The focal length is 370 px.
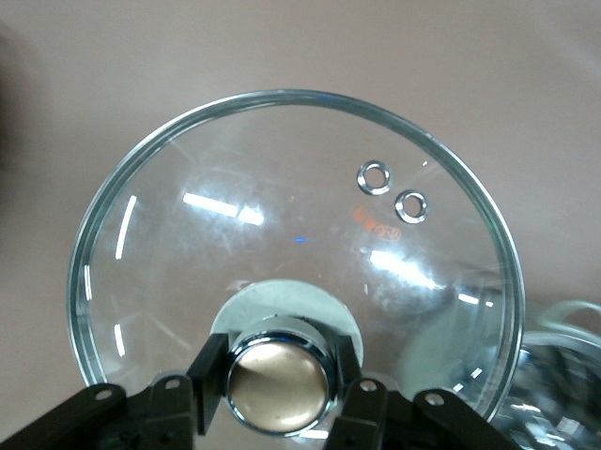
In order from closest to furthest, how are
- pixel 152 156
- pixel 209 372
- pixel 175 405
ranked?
pixel 175 405
pixel 209 372
pixel 152 156

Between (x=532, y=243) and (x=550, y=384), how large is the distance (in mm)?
178

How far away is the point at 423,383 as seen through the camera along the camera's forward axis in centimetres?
23.2

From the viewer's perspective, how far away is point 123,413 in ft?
0.348

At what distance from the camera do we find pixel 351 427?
8.8cm

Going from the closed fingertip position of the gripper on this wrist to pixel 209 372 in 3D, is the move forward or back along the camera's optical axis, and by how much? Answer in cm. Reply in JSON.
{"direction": "back", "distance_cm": 3.6}

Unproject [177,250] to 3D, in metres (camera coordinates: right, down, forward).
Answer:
(-0.077, 0.013, 0.221)

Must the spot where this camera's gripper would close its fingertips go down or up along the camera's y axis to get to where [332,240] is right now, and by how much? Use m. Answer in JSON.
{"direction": "up", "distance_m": 0.055}

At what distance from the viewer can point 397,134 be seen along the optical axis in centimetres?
19.2

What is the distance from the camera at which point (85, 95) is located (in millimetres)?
514

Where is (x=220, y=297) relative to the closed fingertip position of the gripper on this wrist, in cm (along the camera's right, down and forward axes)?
(-4.1, -2.0, 5.8)

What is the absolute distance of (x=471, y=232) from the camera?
19.8cm

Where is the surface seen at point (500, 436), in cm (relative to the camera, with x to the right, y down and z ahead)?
(5.0, 5.3, 9.2)

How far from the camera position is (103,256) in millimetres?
209

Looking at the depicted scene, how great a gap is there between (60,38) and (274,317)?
0.568 meters

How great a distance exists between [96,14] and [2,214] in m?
0.327

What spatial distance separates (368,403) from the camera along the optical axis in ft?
0.344

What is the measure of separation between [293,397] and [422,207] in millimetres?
123

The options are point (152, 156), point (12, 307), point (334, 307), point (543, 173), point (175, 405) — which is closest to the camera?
point (175, 405)

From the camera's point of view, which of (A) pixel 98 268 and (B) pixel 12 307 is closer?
(A) pixel 98 268

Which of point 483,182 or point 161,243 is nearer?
point 161,243

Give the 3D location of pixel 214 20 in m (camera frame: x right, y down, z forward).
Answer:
(-0.120, -0.282, 0.486)

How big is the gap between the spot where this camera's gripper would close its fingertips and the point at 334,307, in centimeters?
3.6

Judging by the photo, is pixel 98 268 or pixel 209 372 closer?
pixel 209 372

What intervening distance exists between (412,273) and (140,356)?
0.567ft

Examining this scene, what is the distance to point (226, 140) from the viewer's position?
208 mm

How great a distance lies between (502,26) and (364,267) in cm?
41.9
